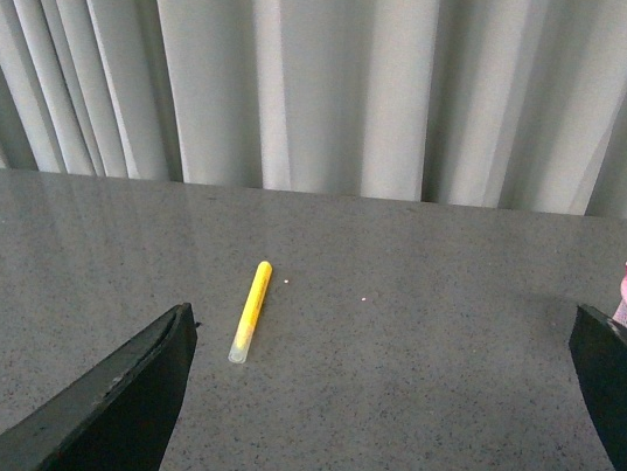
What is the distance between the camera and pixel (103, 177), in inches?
About 28.5 in.

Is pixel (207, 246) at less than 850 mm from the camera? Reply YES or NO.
YES.

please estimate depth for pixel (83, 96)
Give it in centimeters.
About 63.2 cm.

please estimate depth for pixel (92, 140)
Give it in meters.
About 0.683 m.

